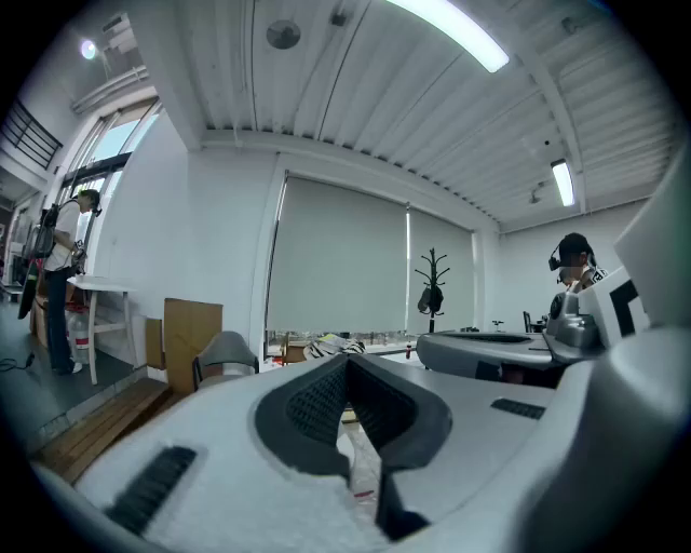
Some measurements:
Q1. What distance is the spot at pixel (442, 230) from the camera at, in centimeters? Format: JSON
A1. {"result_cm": 247.5}

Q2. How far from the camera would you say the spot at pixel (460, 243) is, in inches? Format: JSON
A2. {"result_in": 103.1}

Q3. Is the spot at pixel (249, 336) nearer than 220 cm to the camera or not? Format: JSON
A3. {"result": true}

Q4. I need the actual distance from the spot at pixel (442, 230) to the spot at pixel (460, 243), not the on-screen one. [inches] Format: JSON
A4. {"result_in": 21.4}

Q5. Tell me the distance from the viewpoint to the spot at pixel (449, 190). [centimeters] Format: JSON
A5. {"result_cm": 224.2}

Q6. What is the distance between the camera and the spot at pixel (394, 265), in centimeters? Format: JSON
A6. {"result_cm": 210.9}

